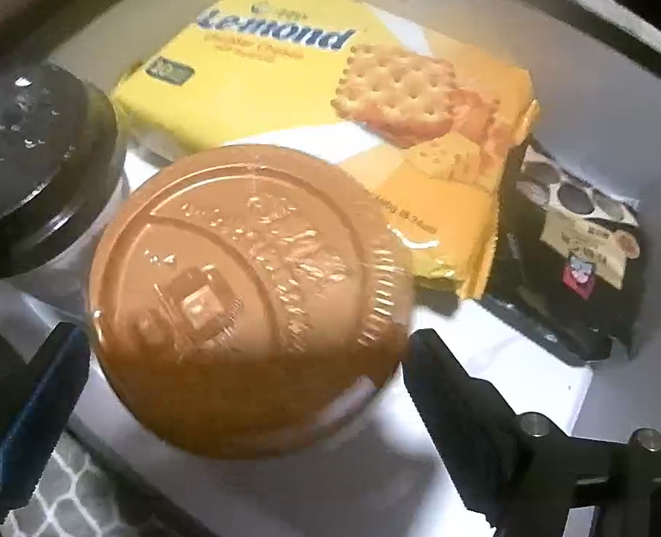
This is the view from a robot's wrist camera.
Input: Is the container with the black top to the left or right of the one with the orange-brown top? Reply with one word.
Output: Left
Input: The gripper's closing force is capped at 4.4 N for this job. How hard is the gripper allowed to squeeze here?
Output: It may squeeze with at most 4.4 N of force.
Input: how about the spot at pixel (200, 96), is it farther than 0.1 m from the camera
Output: yep
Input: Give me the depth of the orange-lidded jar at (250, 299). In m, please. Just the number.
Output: 0.097
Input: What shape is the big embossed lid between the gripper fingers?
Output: Round, like a disc
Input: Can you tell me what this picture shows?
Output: A robot gripper is positioned around a jar with an orange-brown lid, with a black-lidded container, a yellow Lemond cracker packet and a dark packet nearby.
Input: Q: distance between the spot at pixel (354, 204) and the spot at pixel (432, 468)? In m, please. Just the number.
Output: 0.162
